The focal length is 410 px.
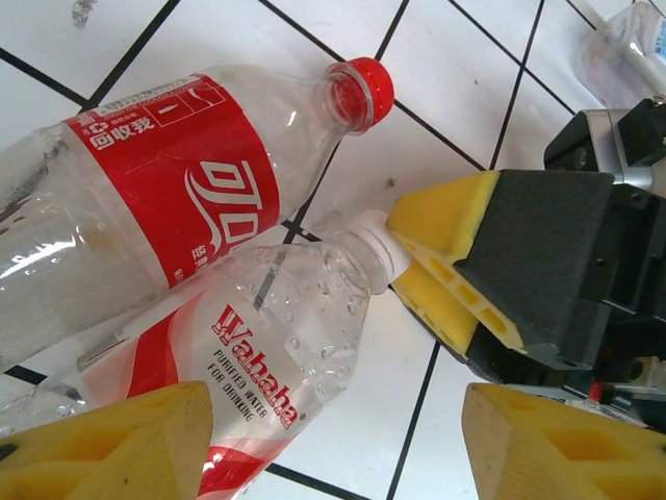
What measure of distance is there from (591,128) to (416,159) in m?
0.09

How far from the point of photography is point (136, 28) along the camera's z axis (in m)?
0.18

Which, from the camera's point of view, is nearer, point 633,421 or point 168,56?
point 633,421

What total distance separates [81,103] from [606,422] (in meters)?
0.20

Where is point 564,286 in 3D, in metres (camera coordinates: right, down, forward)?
(0.068, 0.010, 0.119)

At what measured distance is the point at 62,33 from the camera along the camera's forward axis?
0.551 ft

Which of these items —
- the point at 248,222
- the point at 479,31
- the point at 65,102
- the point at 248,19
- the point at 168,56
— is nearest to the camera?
the point at 248,222

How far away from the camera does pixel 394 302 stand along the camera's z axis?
21.5cm

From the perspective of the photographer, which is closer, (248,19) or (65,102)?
(65,102)

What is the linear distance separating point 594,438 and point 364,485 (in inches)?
5.81

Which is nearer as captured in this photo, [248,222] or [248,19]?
[248,222]

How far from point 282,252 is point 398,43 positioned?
0.564 feet

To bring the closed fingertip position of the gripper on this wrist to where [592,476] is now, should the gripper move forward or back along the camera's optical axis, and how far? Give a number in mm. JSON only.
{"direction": "back", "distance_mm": 37}

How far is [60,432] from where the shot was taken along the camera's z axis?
6.8 cm

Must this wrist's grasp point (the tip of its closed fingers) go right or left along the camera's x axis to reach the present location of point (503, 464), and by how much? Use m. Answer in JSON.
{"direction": "right", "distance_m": 0.030}

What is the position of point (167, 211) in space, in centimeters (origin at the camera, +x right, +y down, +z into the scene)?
(-4.7, -1.1, 11.7)

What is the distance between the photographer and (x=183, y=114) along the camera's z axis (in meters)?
0.12

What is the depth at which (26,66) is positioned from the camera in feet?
0.53

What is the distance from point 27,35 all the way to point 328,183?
0.14 metres

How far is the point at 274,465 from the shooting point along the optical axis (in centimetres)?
17.6

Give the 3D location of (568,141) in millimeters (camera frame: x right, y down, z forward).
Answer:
(116, -54, 199)

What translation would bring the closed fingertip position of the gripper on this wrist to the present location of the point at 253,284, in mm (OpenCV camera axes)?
(-26, -24, 39)

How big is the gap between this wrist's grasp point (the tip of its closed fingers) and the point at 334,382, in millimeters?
50

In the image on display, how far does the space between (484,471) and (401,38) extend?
0.796 ft

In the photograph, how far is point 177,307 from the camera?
0.13 meters

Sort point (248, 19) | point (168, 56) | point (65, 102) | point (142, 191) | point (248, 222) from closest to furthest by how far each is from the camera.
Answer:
point (142, 191)
point (248, 222)
point (65, 102)
point (168, 56)
point (248, 19)

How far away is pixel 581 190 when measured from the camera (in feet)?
0.41
